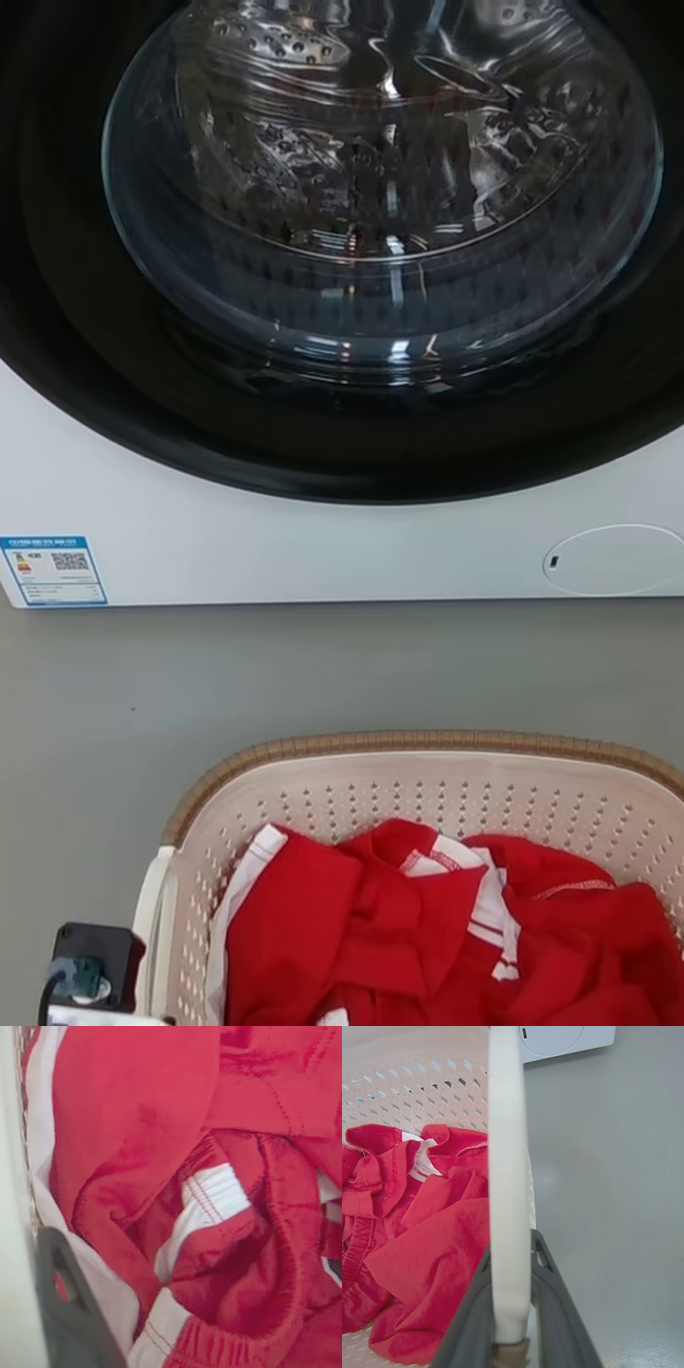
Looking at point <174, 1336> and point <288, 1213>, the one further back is point <288, 1213>.
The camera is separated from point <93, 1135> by 164 mm.
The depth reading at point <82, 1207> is 171 mm.
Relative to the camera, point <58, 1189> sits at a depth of 167 mm.
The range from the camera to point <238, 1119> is 180 mm.
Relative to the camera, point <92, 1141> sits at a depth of 165 mm.
